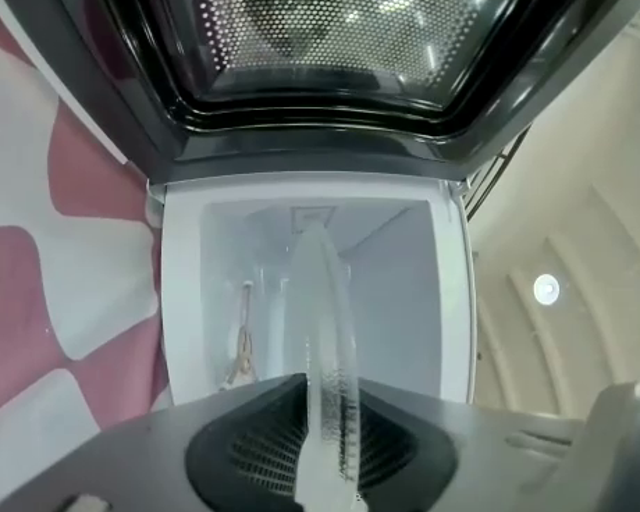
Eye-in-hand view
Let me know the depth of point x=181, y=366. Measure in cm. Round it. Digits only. 12
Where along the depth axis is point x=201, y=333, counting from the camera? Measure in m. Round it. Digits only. 0.13
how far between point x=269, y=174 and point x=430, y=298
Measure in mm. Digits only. 156
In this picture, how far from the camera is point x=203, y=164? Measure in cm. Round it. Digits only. 12
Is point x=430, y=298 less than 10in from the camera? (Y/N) Y
